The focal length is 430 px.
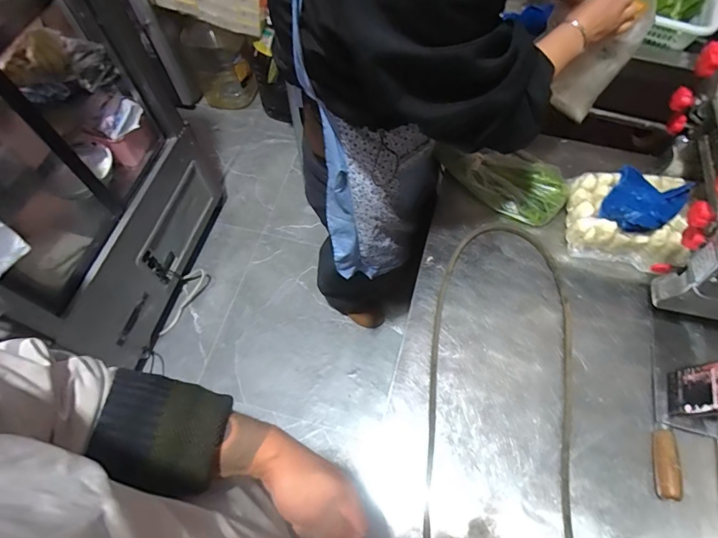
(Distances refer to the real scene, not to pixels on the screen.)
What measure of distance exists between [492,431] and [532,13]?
34.82 inches

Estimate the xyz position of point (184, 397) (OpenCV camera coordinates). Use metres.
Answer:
(-0.171, 0.126, 0.432)

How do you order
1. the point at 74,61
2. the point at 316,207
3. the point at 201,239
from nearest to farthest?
the point at 316,207 < the point at 74,61 < the point at 201,239

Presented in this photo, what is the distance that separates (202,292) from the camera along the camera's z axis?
159.5 centimetres

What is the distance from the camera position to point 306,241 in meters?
1.70

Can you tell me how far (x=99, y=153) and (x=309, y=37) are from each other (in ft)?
3.34

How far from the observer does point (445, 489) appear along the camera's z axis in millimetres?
620

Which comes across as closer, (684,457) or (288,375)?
(684,457)

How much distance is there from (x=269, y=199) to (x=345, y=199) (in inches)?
41.99

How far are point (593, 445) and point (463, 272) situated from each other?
331 mm

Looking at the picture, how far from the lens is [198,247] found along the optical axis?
1.61 meters

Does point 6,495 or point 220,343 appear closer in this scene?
point 6,495

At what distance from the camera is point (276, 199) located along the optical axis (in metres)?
1.80

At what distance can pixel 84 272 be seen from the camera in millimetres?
1198

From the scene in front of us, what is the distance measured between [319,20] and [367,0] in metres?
0.09

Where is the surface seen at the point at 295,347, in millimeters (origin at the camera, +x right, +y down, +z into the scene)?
(-218, 269, 1496)

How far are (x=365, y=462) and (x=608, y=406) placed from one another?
0.87 meters

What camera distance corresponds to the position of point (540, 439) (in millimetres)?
638

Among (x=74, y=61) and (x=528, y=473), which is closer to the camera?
(x=528, y=473)

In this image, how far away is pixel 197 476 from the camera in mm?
416

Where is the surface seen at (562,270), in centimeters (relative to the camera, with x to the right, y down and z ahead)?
(37.1, 0.2, 76.6)

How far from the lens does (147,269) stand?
139.8 centimetres

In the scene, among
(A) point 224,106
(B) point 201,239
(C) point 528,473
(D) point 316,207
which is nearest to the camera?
(C) point 528,473
